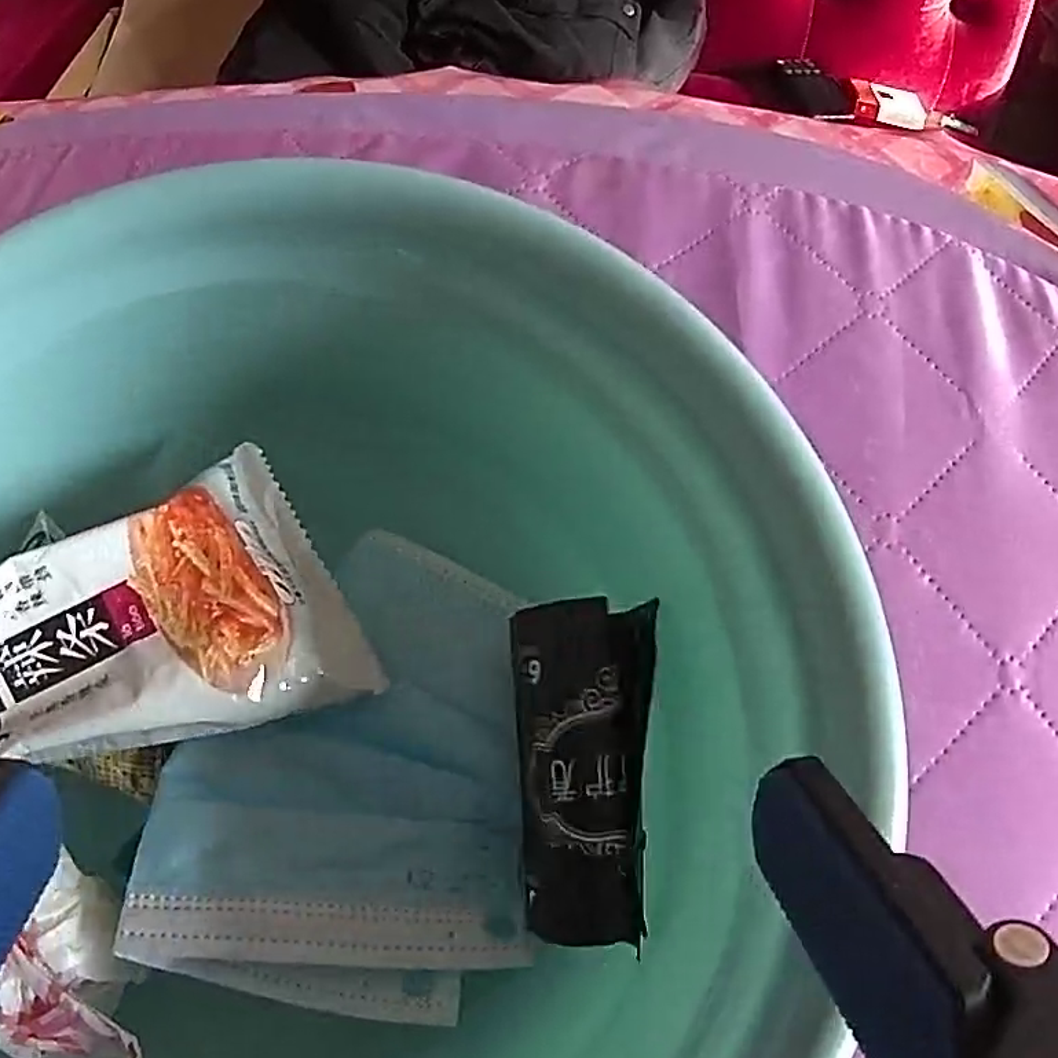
Laying a cloth over one half of the frame, left or right, which half leaves the part of the purple quilted cover seen at [974, 346] uncovered?
Answer:
Left.
Which way should I slide the crop box to centre the purple quilted cover seen at [974, 346], left or right?
Answer:
Right.
